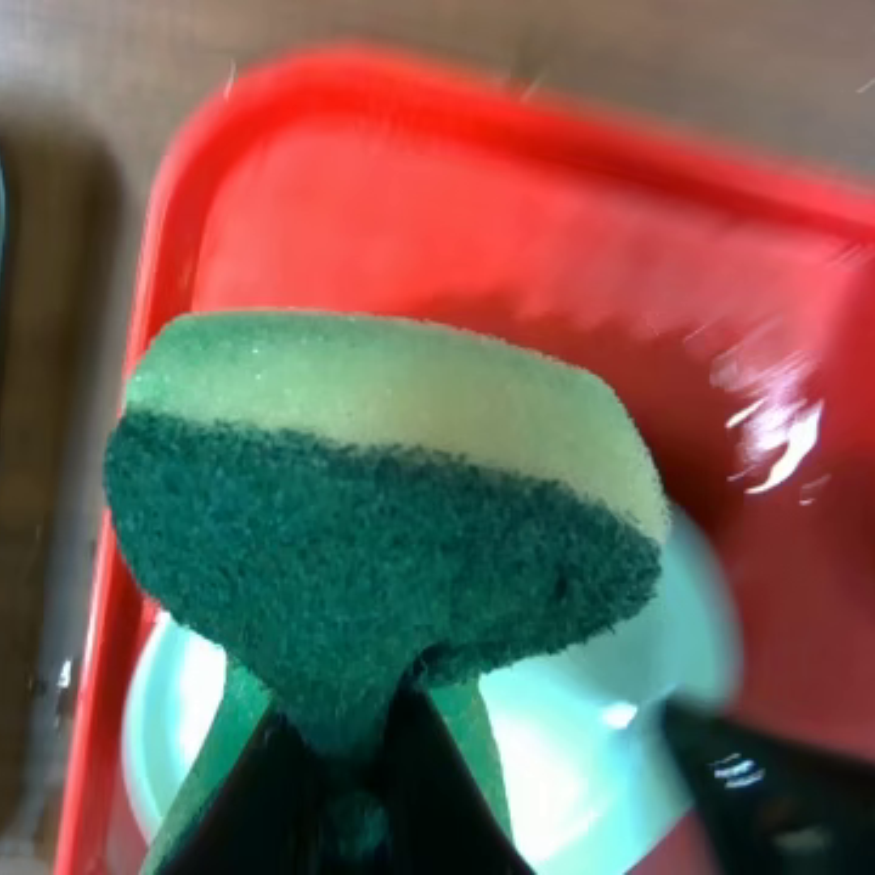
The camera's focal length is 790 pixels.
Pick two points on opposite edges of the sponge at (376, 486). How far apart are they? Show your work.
Actual span ≈ 4.0 cm
Endpoints: (281, 312), (479, 675)
Span in the image = √((479 - 281)² + (675 - 312)²) = 413 px
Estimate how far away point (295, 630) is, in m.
0.073
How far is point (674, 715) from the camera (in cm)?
25.6
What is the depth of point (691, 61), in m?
0.211
